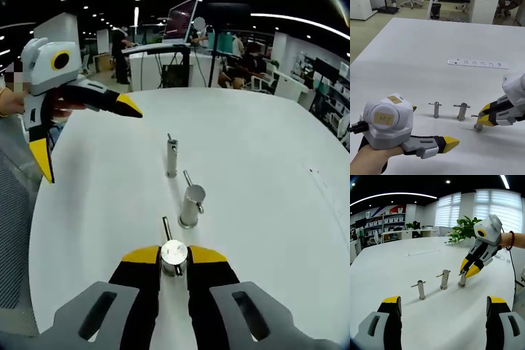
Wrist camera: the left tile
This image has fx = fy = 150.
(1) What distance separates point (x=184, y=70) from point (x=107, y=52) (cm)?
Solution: Around 424.8 cm
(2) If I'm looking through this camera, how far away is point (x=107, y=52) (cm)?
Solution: Around 305.7 cm
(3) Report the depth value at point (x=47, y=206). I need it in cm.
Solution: Around 18.6 cm
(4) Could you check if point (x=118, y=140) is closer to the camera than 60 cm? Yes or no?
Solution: Yes
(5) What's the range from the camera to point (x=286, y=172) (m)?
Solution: Around 0.259 m
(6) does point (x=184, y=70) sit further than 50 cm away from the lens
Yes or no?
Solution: Yes
